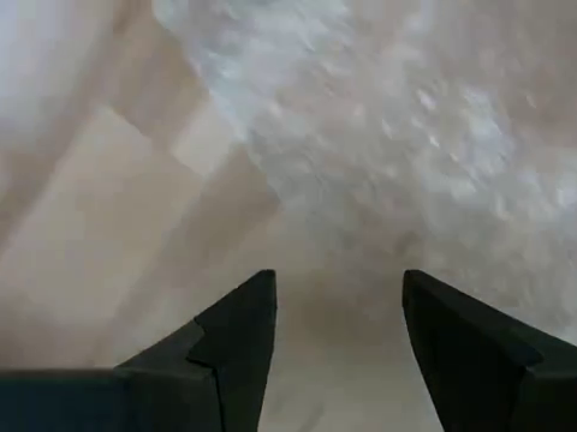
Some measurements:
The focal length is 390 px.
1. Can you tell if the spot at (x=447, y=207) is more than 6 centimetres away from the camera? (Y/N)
Y
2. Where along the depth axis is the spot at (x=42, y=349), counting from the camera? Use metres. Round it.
Approx. 0.13 metres
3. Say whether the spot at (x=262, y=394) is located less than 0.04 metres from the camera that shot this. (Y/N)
N
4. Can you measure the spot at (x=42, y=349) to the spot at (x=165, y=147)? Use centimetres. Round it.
Approx. 8 centimetres
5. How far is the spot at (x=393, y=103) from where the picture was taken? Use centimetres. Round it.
Approx. 11 centimetres
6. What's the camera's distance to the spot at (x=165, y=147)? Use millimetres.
Approx. 126 millimetres
